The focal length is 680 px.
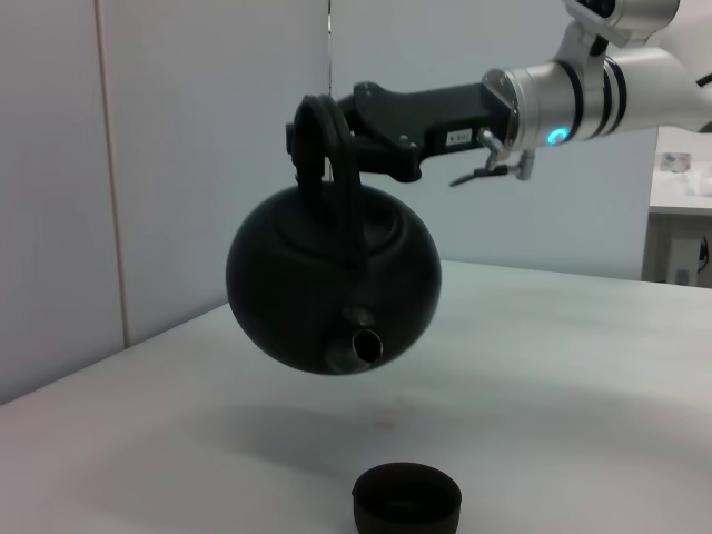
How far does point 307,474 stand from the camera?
0.390 metres

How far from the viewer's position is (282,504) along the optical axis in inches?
14.27

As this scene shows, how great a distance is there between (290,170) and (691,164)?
1792 millimetres

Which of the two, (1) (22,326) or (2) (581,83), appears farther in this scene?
(1) (22,326)

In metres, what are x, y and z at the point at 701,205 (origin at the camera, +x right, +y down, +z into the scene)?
(0.859, -0.157, 1.666)

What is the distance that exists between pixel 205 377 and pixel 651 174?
0.546m

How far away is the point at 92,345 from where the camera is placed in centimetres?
56.1

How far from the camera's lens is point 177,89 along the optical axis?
61.7 centimetres

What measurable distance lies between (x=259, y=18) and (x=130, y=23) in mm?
196

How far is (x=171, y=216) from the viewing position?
62.9 cm

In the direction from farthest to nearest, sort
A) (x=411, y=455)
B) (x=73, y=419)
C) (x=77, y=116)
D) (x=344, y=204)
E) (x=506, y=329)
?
1. (x=506, y=329)
2. (x=77, y=116)
3. (x=73, y=419)
4. (x=411, y=455)
5. (x=344, y=204)

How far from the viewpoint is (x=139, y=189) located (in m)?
0.587

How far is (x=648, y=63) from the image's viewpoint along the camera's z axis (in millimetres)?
438

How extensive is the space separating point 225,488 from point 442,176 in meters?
0.572

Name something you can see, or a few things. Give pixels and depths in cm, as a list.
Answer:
- white counter (679, 196): 177.6 cm

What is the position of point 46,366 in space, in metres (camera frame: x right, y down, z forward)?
(-0.230, 0.074, 0.521)

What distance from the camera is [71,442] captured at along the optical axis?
0.432m

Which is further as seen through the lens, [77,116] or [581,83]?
[77,116]
